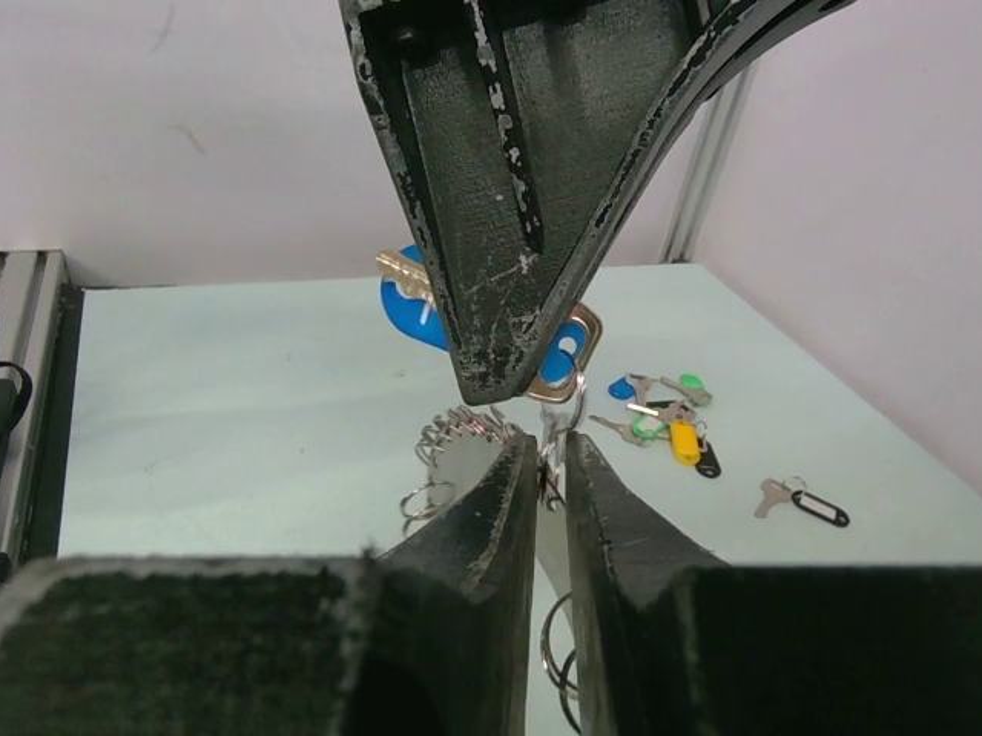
(1) If the two objects were actually the same size, which would look smaller in the image, the small key at x=622, y=428 or the blue-headed key at x=405, y=284?
1) the small key 2) the blue-headed key
Solution: 1)
(2) If the gripper ignored the item closer to the image's top edge, which of the small key at x=622, y=428 or the blue-headed key at x=405, y=284 would it pick?
1) the blue-headed key 2) the small key
Solution: 2)
(3) To come at the small key at x=622, y=428 from its side facing away from the gripper, should you approach it from its right or left, in the camera's view?
1) right 2) left
Solution: 1)
(4) Which way would a fan aimed from the small key at x=622, y=428 at the blue-headed key at x=405, y=284 push the air, left or right as seen by the camera?
1) left 2) right
Solution: 1)
